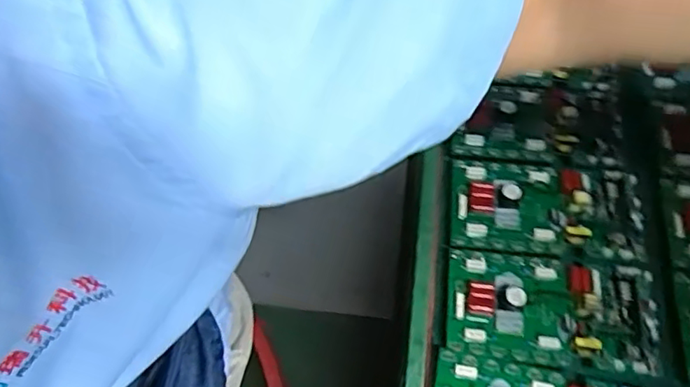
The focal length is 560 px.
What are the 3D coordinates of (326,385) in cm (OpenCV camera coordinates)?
(-3.7, 37.9, 110.0)

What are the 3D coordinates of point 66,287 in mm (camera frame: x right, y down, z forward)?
(-119, 40, 239)

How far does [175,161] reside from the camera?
0.20 meters

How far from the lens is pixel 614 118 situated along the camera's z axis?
0.75 m

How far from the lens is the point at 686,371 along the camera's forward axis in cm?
59.1

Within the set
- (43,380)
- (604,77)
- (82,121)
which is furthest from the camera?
(604,77)

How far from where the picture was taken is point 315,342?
112.9cm

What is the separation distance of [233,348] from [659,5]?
1.445ft

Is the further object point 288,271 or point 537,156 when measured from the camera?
point 288,271

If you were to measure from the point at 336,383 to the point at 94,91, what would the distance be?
1011 millimetres

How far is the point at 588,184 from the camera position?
2.264ft

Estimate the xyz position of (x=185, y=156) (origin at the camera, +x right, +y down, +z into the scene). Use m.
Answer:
(-0.057, -0.013, 0.199)

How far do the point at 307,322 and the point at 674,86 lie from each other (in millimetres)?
768

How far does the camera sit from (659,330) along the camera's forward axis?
0.61 meters

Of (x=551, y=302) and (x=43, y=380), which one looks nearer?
(x=43, y=380)

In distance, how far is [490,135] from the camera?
73.5 cm

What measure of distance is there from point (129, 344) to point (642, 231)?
1.988 feet

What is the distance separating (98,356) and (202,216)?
0.340ft

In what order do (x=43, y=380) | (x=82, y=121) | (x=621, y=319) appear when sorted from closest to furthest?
(x=82, y=121)
(x=43, y=380)
(x=621, y=319)

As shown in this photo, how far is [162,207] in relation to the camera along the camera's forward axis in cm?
21.4

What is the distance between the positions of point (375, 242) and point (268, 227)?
0.790ft

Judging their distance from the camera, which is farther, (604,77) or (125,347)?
(604,77)

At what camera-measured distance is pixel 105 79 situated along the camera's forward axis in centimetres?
17.3
